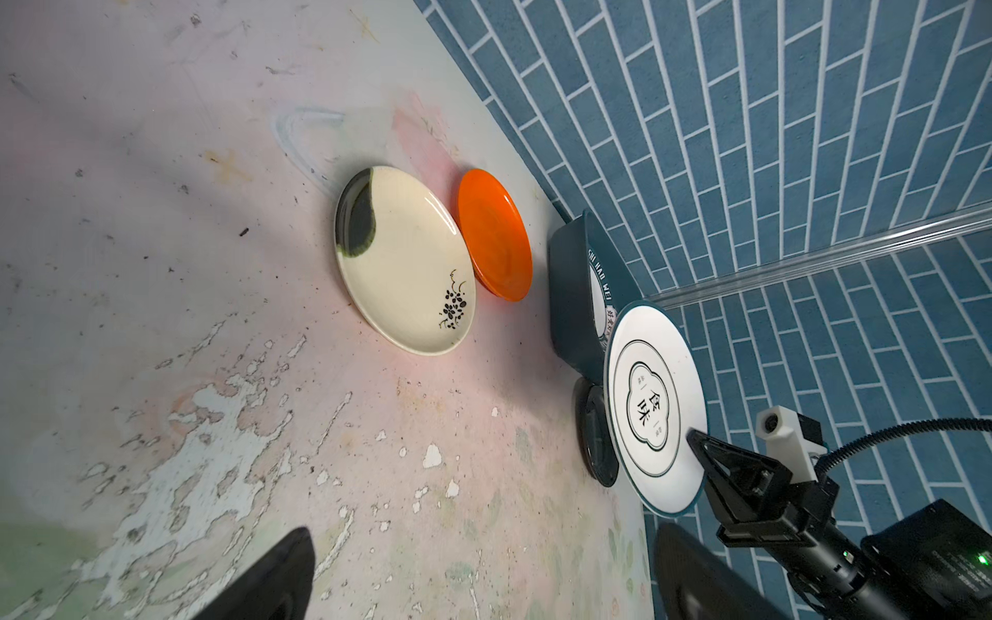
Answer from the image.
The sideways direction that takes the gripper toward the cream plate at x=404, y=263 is left.
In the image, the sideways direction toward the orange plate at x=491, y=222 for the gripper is right.
